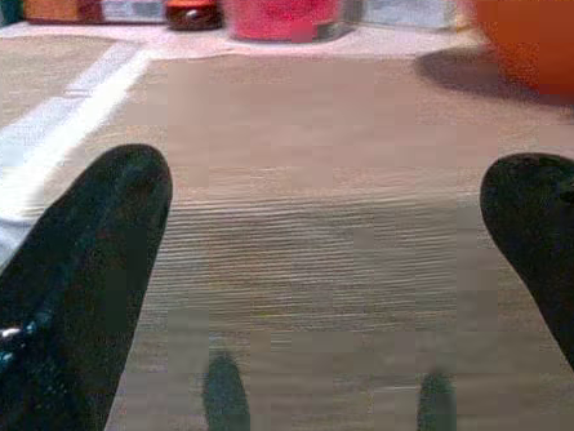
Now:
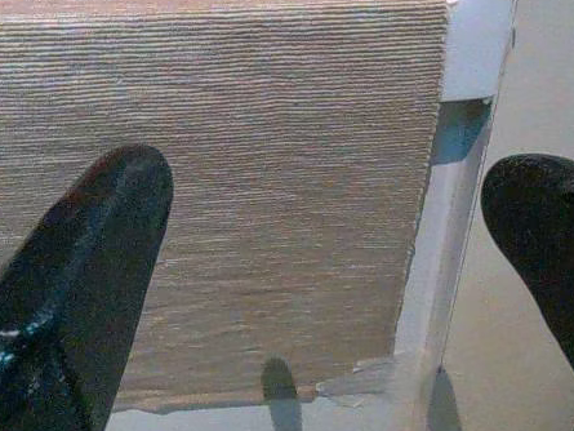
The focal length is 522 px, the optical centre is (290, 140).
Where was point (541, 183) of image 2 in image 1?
on the gripper
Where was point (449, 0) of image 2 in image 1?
out of view
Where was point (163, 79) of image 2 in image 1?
out of view
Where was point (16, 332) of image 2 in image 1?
on the gripper
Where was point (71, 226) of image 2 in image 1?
on the gripper
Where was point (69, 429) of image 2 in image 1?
on the gripper
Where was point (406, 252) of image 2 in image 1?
out of view
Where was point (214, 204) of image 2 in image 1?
out of view
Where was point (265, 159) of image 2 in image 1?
out of view
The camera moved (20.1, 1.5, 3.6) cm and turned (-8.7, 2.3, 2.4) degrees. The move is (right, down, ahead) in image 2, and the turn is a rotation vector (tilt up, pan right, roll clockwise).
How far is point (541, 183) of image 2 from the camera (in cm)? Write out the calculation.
Same point in image 1: it moves with the camera, so can't triangulate
Depth by eye ≈ 8.7 cm
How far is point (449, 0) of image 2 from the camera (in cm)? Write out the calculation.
Same point in image 1: out of view, so can't triangulate
Depth by eye ≈ 16.1 cm
